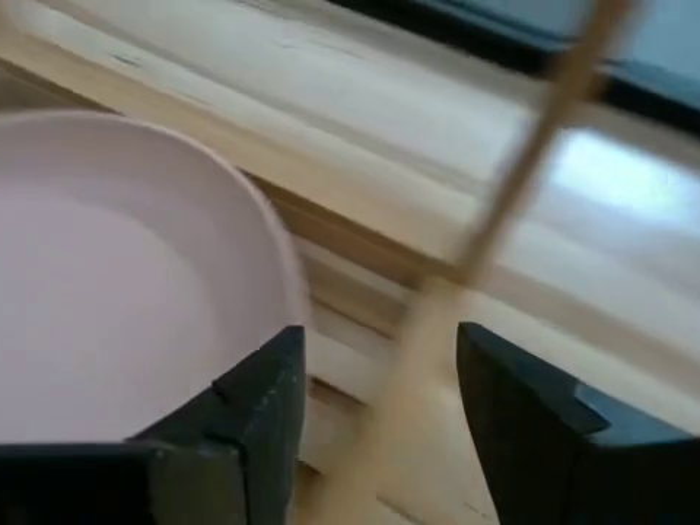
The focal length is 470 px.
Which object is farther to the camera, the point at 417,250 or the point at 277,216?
the point at 277,216

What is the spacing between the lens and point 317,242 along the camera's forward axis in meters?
0.198

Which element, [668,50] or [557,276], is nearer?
[557,276]

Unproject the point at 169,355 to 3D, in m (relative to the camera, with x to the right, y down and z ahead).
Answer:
(-0.064, 0.033, 0.167)

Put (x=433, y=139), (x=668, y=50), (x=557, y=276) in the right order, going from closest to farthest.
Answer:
(x=557, y=276) < (x=433, y=139) < (x=668, y=50)

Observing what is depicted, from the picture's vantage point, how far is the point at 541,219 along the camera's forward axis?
0.214 meters

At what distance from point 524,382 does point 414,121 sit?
18.8cm

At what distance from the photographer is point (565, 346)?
18.4cm

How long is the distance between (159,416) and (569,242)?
17.7cm

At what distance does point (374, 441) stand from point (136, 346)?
9.0cm

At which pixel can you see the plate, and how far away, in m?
[54, 277], 0.178 m

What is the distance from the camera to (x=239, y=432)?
0.201 feet

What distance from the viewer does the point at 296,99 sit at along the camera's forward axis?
0.805 feet

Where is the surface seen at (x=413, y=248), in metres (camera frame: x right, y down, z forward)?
(0.023, -0.005, 0.174)

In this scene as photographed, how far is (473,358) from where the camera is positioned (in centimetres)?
9.4

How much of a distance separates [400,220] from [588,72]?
8.7cm

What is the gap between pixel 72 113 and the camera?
187 mm

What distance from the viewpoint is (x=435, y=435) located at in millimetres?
164
